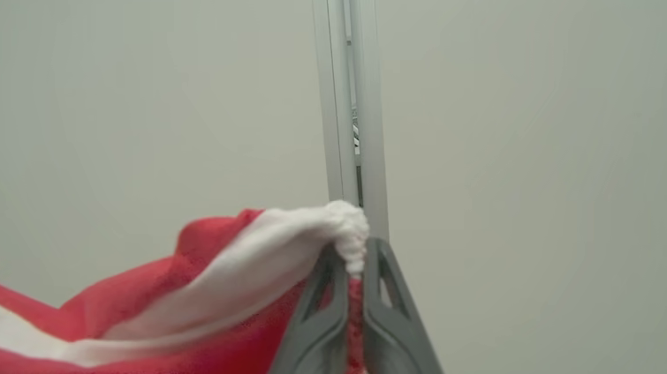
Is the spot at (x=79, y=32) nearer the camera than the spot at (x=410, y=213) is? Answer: no
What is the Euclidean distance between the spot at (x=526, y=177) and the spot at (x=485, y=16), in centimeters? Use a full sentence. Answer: The segment joining the spot at (x=526, y=177) and the spot at (x=485, y=16) has a length of 19.5 centimetres.
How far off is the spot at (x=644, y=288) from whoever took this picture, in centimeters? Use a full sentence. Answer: The estimated depth of the spot at (x=644, y=288) from the camera is 46.5 centimetres.
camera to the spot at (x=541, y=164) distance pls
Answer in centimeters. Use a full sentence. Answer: The picture puts the spot at (x=541, y=164) at a depth of 50.0 centimetres.
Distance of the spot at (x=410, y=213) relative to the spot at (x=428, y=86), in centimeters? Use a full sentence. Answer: The distance from the spot at (x=428, y=86) to the spot at (x=410, y=213) is 15.8 centimetres.
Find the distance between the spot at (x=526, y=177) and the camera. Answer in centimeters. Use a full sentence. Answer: The spot at (x=526, y=177) lies at roughly 50.6 centimetres from the camera.
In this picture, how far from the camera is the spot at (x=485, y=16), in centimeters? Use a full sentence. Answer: The estimated depth of the spot at (x=485, y=16) from the camera is 51.0 centimetres.
